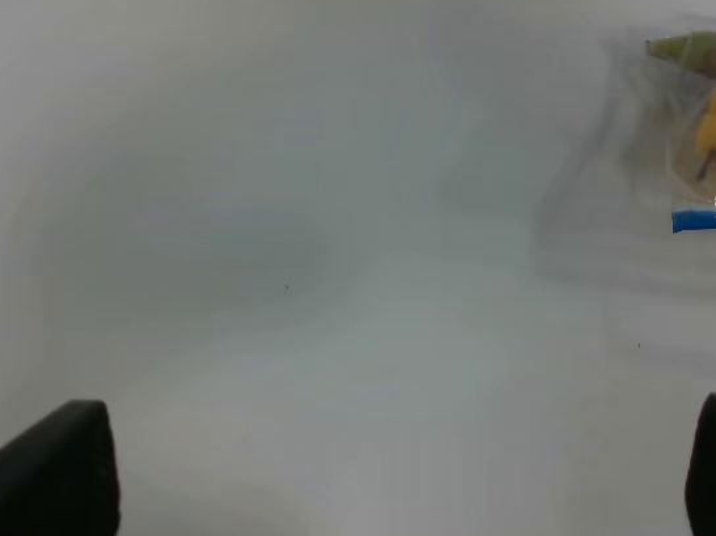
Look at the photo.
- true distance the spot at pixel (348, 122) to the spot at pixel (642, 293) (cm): 20.1
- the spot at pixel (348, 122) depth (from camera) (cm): 48.7
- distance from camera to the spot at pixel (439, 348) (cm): 43.6
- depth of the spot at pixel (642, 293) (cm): 44.7
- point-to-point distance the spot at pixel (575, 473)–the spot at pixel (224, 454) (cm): 18.0
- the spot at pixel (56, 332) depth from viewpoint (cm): 44.1
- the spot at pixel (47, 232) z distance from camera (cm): 46.4
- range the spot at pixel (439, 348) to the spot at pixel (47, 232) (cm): 23.3
